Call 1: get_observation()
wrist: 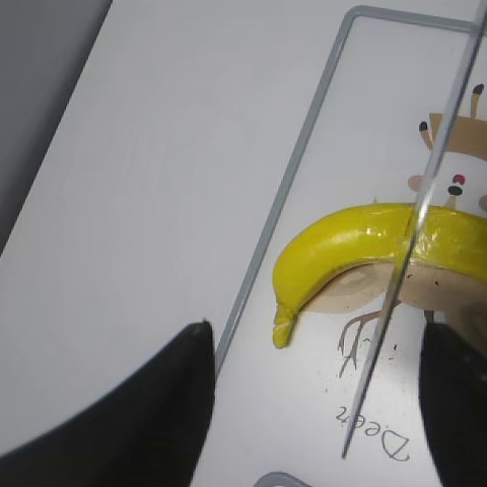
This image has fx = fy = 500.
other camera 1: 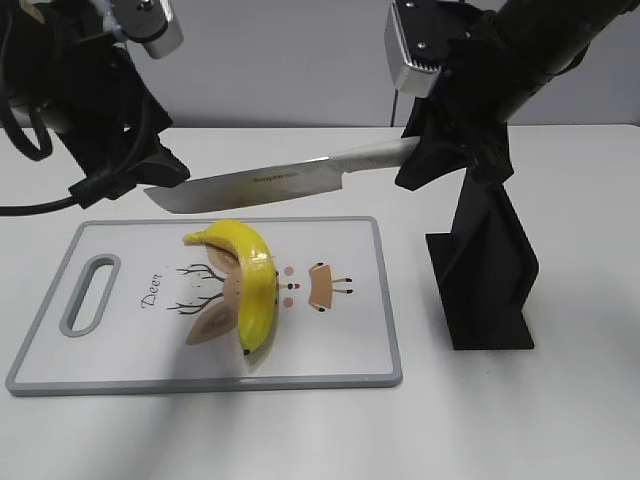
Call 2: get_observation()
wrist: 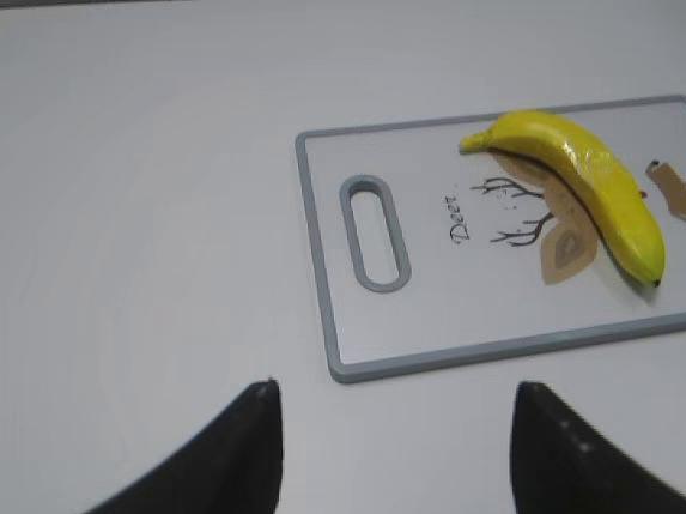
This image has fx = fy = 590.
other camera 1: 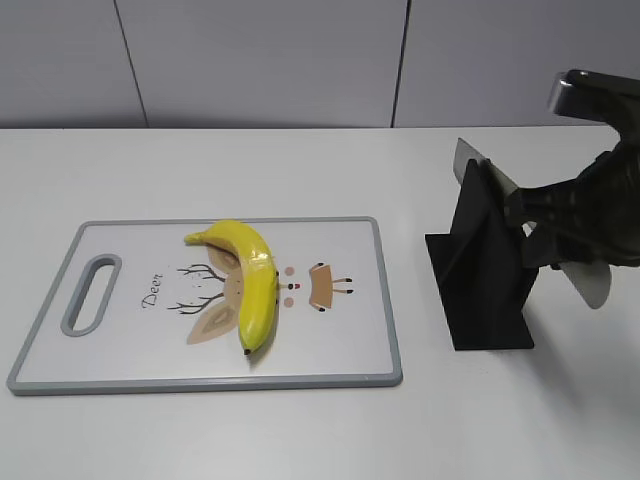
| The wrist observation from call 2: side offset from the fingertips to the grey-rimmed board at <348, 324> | left by 0.029 m |
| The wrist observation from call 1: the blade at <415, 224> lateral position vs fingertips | right by 0.057 m |
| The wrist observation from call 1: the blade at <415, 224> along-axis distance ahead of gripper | 0.155 m |
